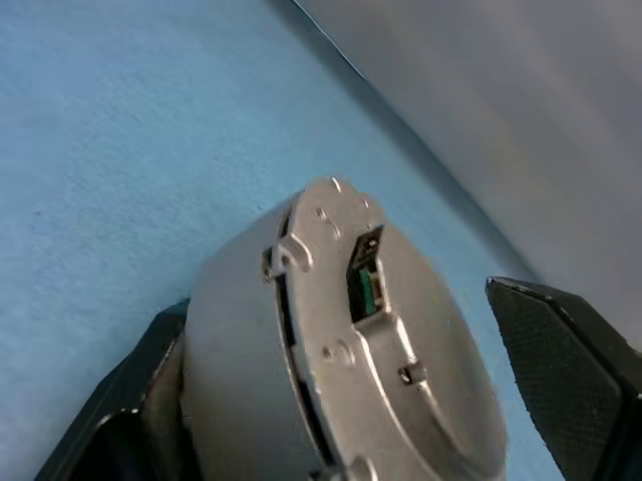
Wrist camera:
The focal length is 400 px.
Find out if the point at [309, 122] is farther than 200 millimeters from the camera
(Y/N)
Y
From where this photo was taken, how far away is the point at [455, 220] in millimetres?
approximately 439 millimeters
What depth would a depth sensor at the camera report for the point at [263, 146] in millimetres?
approximately 232 millimeters
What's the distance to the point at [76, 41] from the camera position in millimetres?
approximately 168 millimeters
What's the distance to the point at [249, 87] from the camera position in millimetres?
approximately 262 millimeters
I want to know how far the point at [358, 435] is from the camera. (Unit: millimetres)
approximately 60 millimeters
